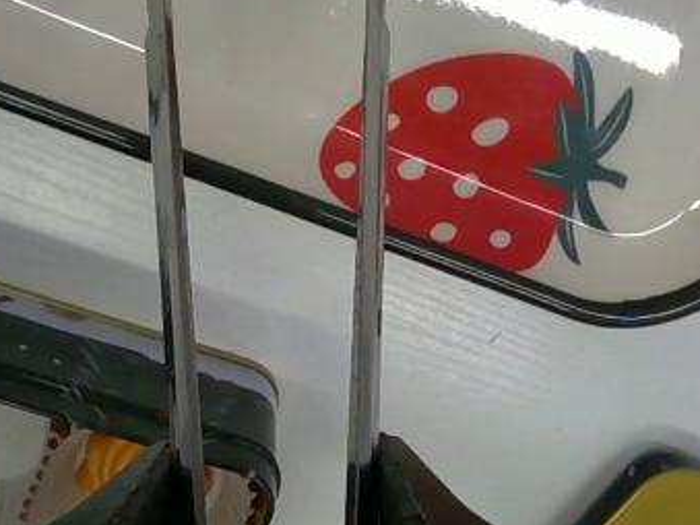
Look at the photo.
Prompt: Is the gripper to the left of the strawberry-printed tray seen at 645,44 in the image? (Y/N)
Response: Y.

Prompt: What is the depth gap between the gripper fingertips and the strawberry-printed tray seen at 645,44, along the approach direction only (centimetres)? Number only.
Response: 11.7

